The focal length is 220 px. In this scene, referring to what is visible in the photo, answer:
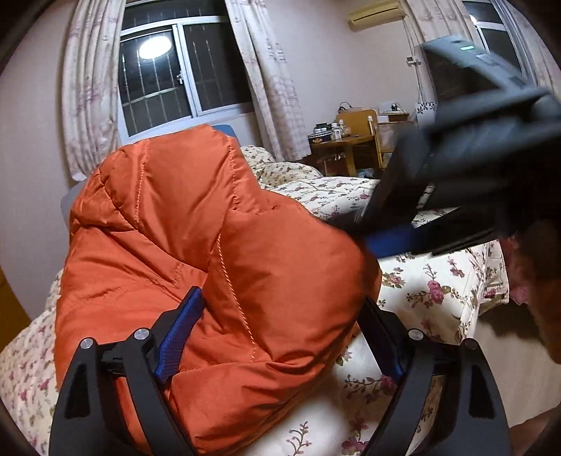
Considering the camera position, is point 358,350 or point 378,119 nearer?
point 358,350

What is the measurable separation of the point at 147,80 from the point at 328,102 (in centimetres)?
171.4

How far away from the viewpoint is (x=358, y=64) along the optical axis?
1.90 m

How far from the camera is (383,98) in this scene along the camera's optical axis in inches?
84.83

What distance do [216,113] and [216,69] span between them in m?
0.42

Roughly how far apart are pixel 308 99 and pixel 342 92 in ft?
1.70

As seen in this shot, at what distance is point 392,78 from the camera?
1946 millimetres

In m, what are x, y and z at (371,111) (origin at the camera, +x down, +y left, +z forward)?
(-1.124, -0.826, 1.612)

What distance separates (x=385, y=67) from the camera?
189.3cm

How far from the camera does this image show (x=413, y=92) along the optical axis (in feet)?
6.15

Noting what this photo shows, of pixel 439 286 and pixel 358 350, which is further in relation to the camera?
pixel 439 286

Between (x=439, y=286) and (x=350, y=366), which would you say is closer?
(x=350, y=366)

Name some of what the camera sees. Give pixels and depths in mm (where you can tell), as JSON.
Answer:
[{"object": "window", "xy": [165, 74]}, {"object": "wooden table", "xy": [347, 144], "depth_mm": 1485}, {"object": "orange quilted puffer jacket", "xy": [196, 253]}, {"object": "floral bedspread", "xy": [438, 281], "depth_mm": 176}]

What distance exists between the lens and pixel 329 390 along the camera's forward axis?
0.12 m

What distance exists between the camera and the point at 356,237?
10.2cm

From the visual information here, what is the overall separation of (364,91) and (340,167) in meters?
1.32

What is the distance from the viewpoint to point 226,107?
4.710ft

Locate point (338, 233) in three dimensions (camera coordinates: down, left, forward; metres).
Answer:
(-0.001, -0.028, 0.103)
